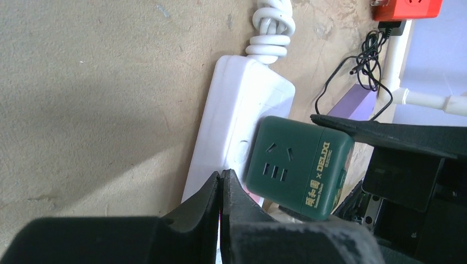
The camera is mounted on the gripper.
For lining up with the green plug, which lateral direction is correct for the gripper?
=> Right
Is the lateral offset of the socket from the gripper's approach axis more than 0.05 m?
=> No
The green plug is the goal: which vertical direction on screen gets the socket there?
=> Down
